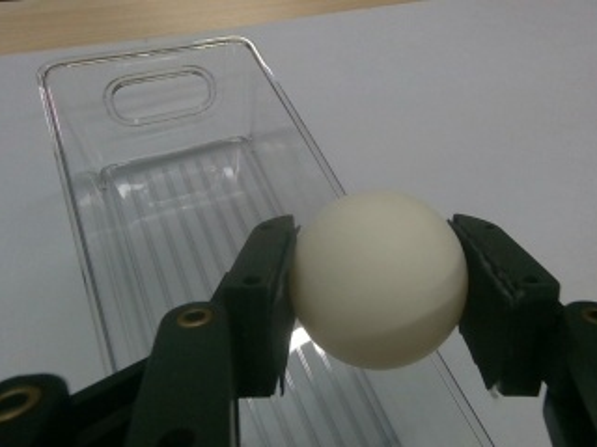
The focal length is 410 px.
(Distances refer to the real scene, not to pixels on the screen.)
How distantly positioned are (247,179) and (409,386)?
153mm

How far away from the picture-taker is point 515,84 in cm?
34.2

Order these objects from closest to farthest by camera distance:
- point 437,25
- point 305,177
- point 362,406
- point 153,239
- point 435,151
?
point 362,406 → point 153,239 → point 305,177 → point 435,151 → point 437,25

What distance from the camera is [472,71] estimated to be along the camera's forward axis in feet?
1.129

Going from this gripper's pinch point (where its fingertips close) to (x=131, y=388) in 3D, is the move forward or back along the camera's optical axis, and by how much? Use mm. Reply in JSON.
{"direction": "back", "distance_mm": 45}

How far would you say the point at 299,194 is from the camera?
0.845 feet

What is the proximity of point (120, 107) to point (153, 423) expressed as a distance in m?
0.217

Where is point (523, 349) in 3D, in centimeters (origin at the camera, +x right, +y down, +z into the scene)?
(4.0, 2.2, 6.8)

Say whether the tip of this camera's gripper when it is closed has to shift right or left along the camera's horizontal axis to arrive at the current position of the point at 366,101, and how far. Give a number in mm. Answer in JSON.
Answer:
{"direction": "right", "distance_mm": 33}

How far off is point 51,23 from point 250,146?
204mm

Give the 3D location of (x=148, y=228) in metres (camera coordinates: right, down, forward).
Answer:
(-0.084, 0.003, 0.236)

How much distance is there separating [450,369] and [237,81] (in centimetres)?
20.1

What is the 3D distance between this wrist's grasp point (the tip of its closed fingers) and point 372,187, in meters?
0.162

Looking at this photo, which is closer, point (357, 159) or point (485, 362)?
point (485, 362)

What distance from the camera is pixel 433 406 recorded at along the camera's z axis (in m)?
0.199

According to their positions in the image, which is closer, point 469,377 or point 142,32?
point 469,377

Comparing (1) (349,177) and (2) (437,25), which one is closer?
(1) (349,177)

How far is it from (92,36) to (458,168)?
29.4cm

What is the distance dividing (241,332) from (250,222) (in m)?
0.171

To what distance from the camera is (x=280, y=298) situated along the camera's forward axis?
8.1 cm

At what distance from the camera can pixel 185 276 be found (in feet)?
0.732

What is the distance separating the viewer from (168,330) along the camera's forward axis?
67 mm

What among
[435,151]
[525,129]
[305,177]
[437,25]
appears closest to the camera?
[305,177]

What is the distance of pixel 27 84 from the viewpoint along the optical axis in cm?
28.3

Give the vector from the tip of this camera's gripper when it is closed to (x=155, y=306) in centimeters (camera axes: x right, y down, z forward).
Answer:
(-9.2, 3.5, 10.1)

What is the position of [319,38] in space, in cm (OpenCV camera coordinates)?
(1.9, -15.8, 34.3)

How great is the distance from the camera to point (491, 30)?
1.253 ft
